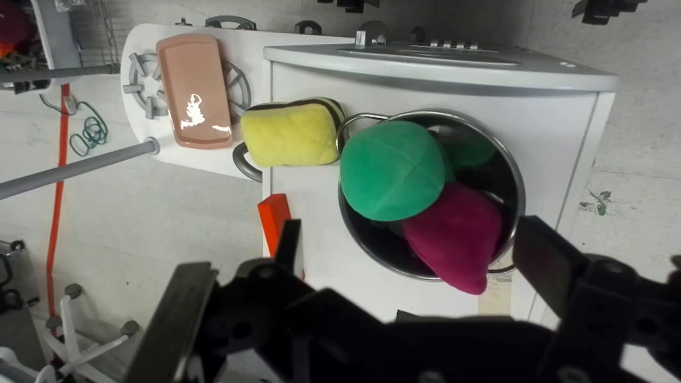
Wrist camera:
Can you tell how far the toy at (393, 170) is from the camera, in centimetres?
It's roughly 21.4 cm from the lens.
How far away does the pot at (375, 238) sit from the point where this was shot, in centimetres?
It's about 29.8 cm away.
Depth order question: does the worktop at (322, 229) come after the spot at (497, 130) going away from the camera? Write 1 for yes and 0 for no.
1
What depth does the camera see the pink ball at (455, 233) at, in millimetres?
The camera is 239 mm from the pink ball at (455, 233).
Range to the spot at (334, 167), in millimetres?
Roughly 336 mm.
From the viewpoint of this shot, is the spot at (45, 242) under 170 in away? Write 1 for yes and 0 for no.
1
